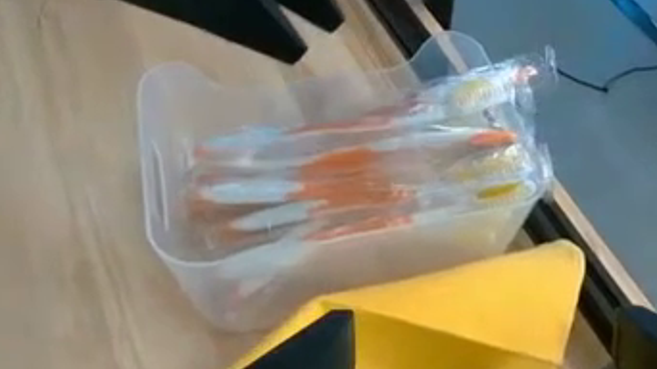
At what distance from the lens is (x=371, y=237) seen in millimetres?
316

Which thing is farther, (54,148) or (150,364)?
(54,148)

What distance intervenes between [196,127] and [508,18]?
72.66 inches

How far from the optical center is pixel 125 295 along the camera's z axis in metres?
0.362

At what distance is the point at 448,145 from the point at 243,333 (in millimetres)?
151

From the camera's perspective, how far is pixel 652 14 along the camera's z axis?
2039 millimetres

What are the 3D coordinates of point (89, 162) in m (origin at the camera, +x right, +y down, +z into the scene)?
(-0.148, -0.013, 0.424)

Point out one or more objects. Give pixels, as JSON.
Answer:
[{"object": "clear bin", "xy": [185, 252]}]

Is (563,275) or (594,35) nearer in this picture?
(563,275)

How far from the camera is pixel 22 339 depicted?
34.7 centimetres

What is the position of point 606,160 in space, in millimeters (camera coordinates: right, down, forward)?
(759, -69, 1607)

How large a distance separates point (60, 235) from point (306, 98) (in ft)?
0.588

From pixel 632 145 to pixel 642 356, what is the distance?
5.785 feet

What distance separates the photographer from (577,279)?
305mm

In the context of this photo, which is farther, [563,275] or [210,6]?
[563,275]

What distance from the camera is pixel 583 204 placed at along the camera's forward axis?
4.939 feet

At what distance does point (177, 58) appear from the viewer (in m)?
0.487

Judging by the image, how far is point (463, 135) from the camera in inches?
12.86
